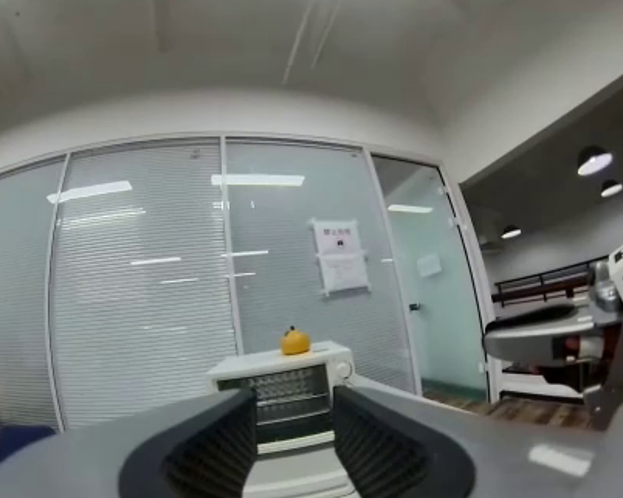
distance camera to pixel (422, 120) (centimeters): 226.8
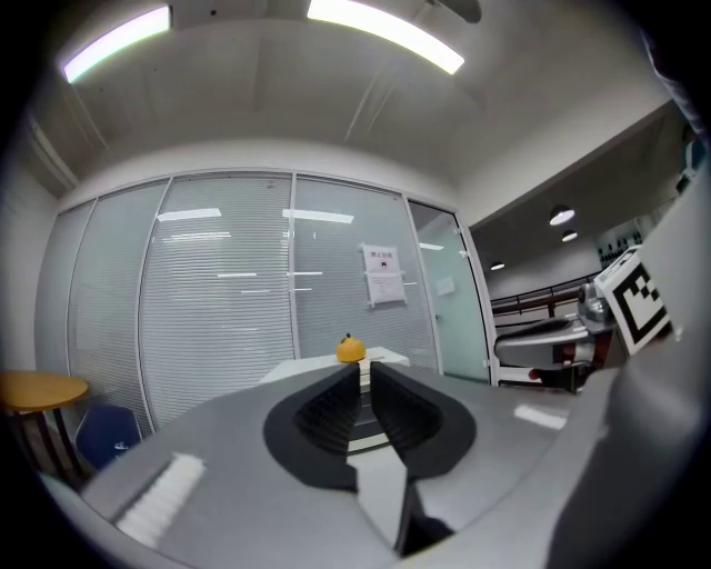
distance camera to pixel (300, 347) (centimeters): 92.5
